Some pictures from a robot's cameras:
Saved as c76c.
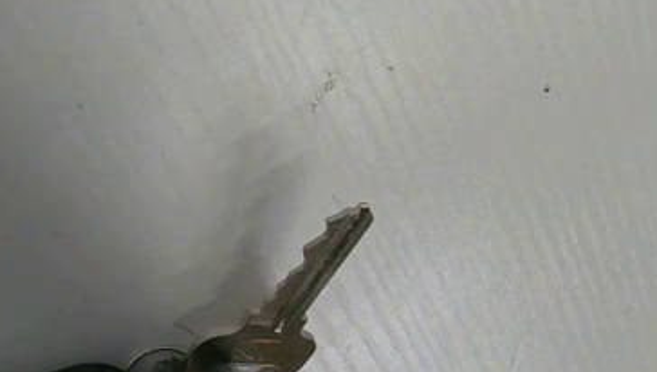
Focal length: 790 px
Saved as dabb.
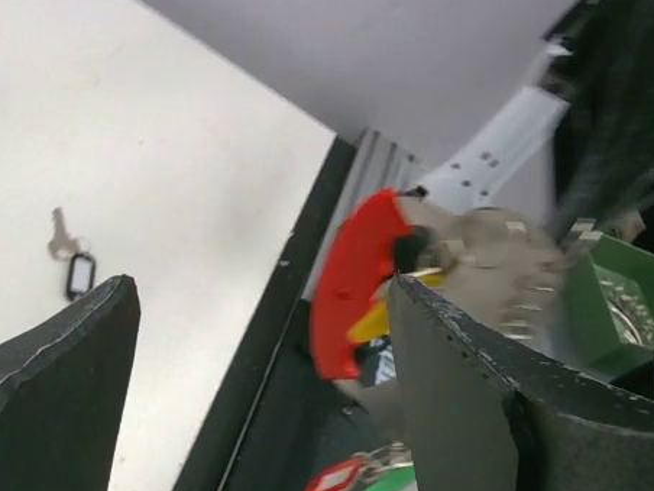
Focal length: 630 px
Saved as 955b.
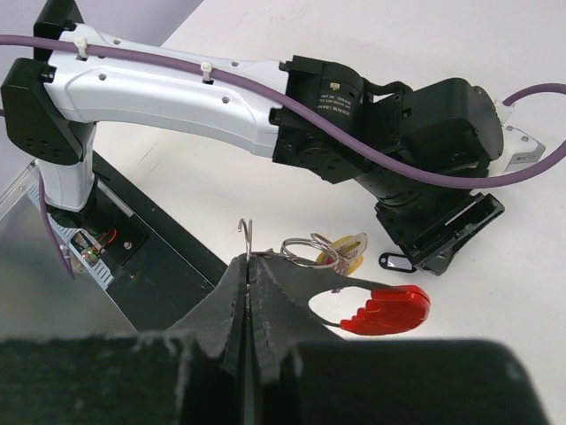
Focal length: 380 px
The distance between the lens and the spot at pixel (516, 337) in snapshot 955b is 43.7 cm.
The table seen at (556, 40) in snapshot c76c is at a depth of 15.0 cm.
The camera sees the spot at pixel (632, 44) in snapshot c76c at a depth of 15.6 cm.
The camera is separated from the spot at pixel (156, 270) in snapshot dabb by 55.1 cm.
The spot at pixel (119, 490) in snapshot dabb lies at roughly 43.0 cm from the camera.
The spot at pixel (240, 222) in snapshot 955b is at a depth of 57.0 cm.
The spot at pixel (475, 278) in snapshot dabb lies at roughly 23.3 cm from the camera.
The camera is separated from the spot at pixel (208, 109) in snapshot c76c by 13.0 cm.
